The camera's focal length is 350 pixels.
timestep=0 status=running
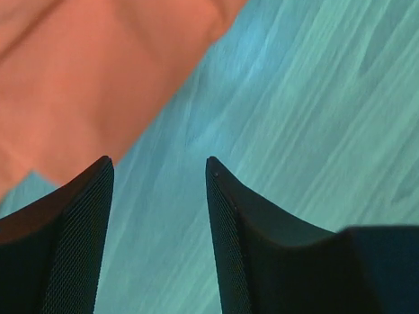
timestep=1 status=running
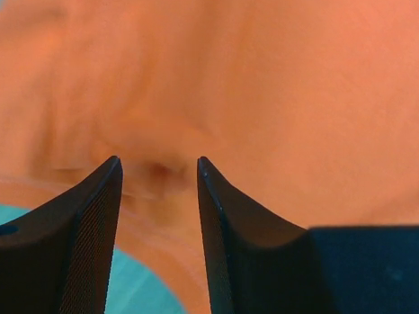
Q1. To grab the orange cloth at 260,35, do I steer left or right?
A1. right

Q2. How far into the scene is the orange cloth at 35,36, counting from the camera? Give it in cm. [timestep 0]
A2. 16.3

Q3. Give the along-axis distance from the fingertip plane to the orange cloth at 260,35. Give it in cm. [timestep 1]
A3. 7.2

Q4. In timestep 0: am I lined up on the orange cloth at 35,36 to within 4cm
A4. no

